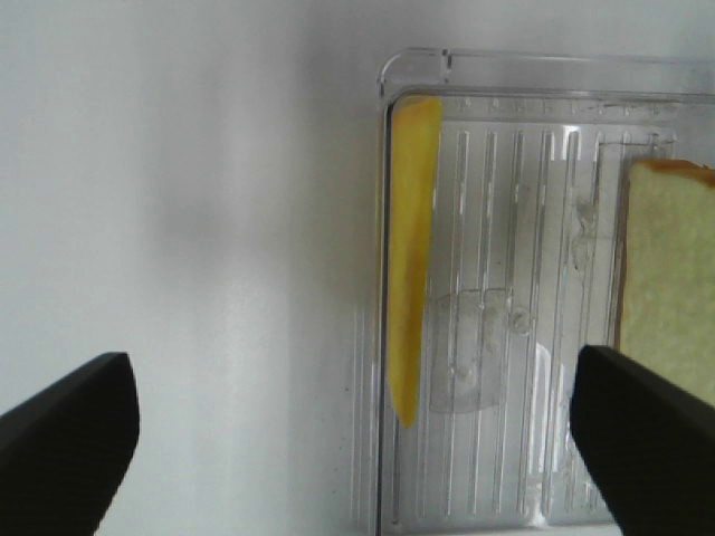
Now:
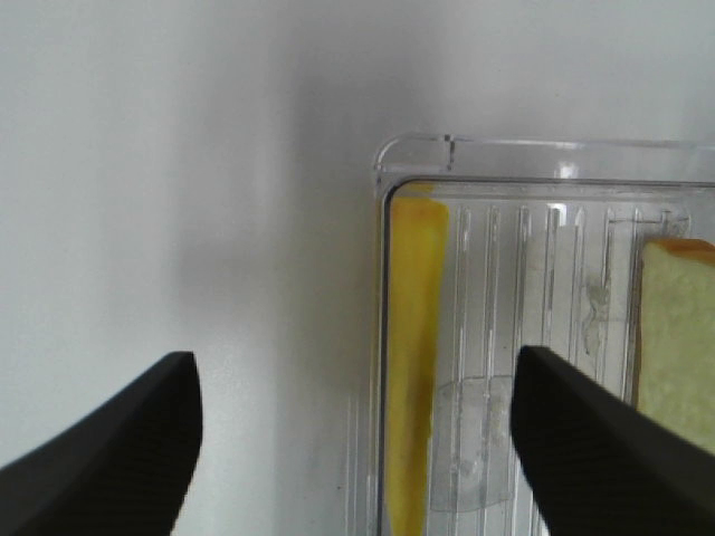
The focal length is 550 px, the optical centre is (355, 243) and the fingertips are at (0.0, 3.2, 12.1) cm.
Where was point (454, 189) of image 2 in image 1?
[453, 110]
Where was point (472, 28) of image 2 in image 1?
out of view
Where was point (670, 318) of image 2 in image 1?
[652, 231]
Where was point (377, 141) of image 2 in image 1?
[381, 59]
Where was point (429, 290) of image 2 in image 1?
[425, 185]
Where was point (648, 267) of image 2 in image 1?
[634, 185]
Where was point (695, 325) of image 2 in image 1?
[674, 235]
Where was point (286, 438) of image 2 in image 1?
[299, 343]
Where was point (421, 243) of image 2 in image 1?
[418, 140]
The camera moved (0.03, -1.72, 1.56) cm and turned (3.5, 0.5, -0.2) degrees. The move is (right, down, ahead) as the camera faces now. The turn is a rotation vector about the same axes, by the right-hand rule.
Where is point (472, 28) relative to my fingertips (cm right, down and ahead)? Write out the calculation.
Same point in image 1: out of view, so can't triangulate
Depth ≈ 19.3 cm
Right of the camera = (x − centre x) × depth / focal length = (472 − 355) × 19.3 / 550 = 4.1 cm
Down from the camera = (y − centre y) × depth / focal length = (28 − 243) × 19.3 / 550 = -7.5 cm
From the fingertips = (right, down, depth) − fingertips = (4.1, -7.5, 19.3) − (0.0, 3.2, 12.1) = (4.1, -10.7, 7.2) cm
Between the fingers? no
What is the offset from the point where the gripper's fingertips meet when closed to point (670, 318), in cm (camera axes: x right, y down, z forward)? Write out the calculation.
Same point in image 1: (652, 231)
Lens distortion: small
Without the rotation = (652, 231) rotated by (-3.5, -0.5, 0.2) degrees = (646, 266)
Disparity in y = 266 − 318 = -52 px
Pixels from centre = 266 − 243 = 23 px
Depth = (focal length × move down − pixels from centre × move ahead) / disparity = (550 × (-1.72) − 23 × 1.56) / (-52) = (-946 − 35.88) / (-52) = -981.88 / (-52) = 18.9 cm
Right of the camera = (x − centre x) × depth / focal length = (670 − 355) × 18.9 / 550 = 10.8 cm
Down from the camera = (y − centre y) × depth / focal length = (318 − 243) × 18.9 / 550 = 2.6 cm
From the fingertips = (right, down, depth) − fingertips = (10.8, 2.6, 18.9) − (0.0, 3.2, 12.1) = (10.8, -0.6, 6.8) cm
Between the fingers? no
